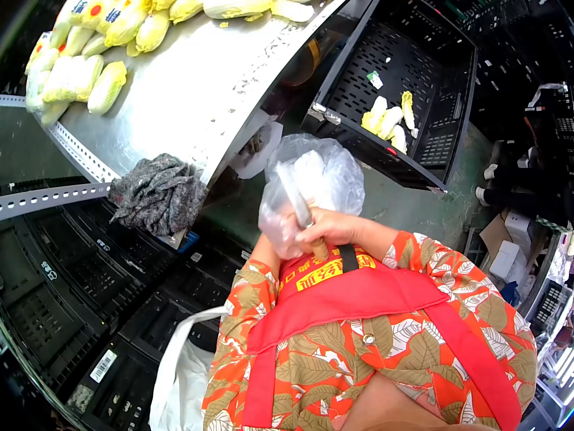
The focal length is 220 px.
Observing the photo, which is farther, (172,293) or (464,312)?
(172,293)

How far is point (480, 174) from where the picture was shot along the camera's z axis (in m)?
1.09

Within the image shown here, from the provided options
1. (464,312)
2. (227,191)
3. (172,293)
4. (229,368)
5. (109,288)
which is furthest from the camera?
(227,191)

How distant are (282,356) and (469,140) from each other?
1.60 meters

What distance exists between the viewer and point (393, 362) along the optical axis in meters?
0.16

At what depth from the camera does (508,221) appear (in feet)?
2.96

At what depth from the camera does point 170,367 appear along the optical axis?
0.681 feet

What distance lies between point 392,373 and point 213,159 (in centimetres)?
41.9

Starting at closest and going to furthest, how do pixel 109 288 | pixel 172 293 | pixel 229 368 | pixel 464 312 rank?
pixel 464 312, pixel 229 368, pixel 109 288, pixel 172 293

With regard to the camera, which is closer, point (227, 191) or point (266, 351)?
point (266, 351)

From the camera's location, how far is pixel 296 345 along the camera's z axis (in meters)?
0.20

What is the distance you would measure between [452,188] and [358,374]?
1.47m

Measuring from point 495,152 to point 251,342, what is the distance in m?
1.78

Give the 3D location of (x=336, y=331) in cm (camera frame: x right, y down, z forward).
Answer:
(5.0, 12.1, 20.4)

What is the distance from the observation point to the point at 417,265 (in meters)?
0.30

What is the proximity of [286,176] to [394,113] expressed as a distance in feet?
1.67

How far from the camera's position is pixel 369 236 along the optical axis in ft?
1.15

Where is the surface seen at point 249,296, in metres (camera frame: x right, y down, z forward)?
(-0.063, 0.135, 0.349)

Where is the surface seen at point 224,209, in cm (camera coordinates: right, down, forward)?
(-32.1, -3.0, 110.3)

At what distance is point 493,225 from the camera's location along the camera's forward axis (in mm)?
945

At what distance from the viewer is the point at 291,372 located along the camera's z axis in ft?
0.56

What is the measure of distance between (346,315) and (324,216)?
174mm

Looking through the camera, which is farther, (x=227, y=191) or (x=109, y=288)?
(x=227, y=191)
